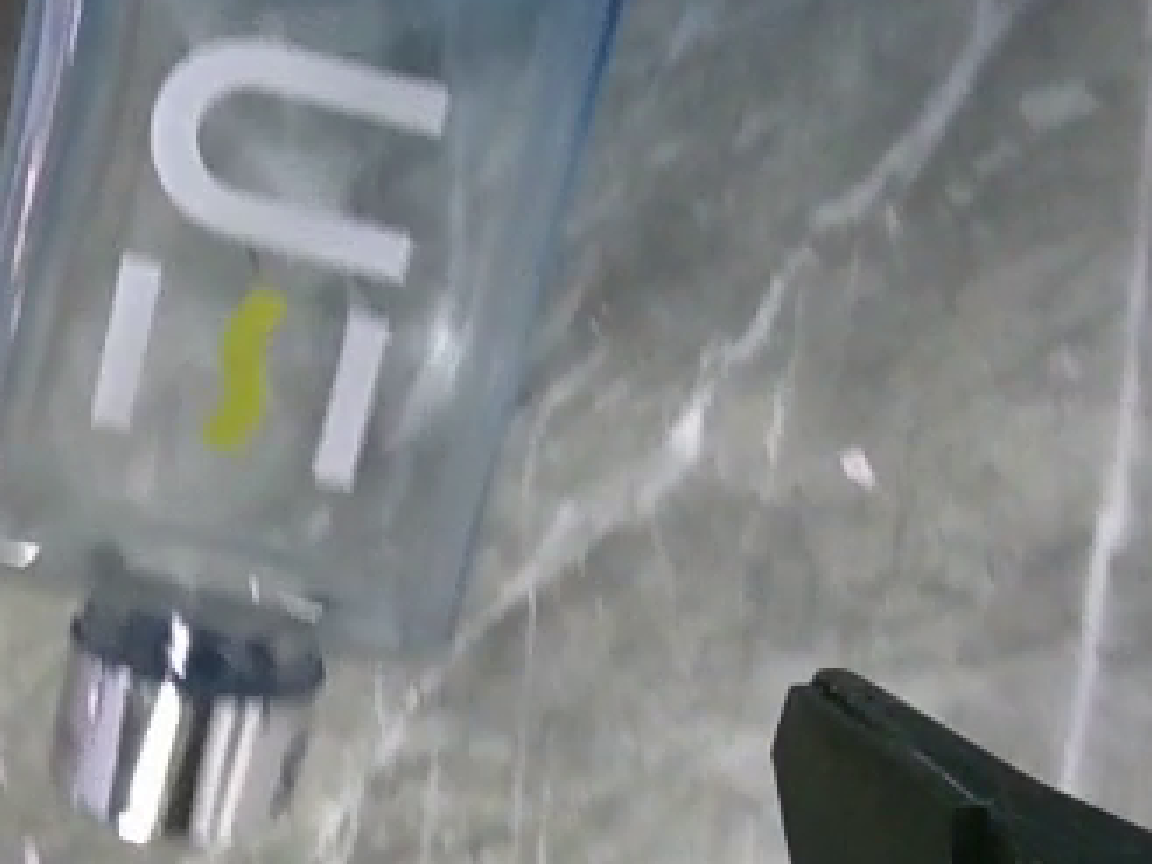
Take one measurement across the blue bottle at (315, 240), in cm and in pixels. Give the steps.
Real size ≈ 5.8 cm
Edge pixels: (5, 163), (539, 296)
Size in pixels = √((539 - 5)² + (296 - 163)²) = 550 px
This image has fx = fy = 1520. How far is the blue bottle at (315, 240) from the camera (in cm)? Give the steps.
Distance from the camera = focal length × real size / size in pixels = 1520 × 5.8 / 550 = 16.0 cm
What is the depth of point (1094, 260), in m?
0.199
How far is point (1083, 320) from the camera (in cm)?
20.1
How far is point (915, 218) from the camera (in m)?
0.206
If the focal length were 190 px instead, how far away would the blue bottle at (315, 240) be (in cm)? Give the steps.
Distance from the camera = focal length × real size / size in pixels = 190 × 5.8 / 550 = 2.0 cm
